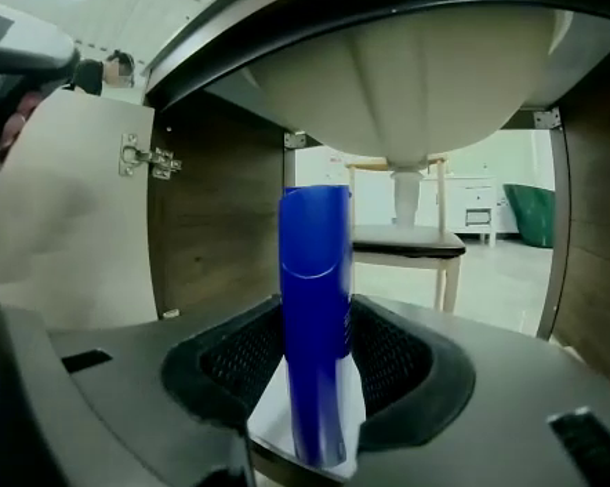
The spot at pixel x=284, y=273 or the spot at pixel x=236, y=363, which one's closer? Answer: The spot at pixel x=236, y=363.
The spot at pixel x=478, y=215 or the tube seen at x=315, y=261, which one's closer? Answer: The tube seen at x=315, y=261.
The spot at pixel x=451, y=98 or the spot at pixel x=351, y=345, which one's closer? Answer: The spot at pixel x=351, y=345.
How far off is the spot at pixel x=249, y=247 from whoever took this picture? No need to be exact. Answer: 498 mm.
Is the spot at pixel x=256, y=163 more than 800 mm from where the picture was taken? (yes/no) Answer: No.
If you measured straight from the tube seen at x=315, y=261 to the spot at pixel x=451, y=98 with a ruler, what would you get? No need to be exact. Answer: 231 mm.
What distance separates the spot at pixel x=351, y=345 from the spot at pixel x=284, y=273? No need to be exact. Answer: 51 mm.
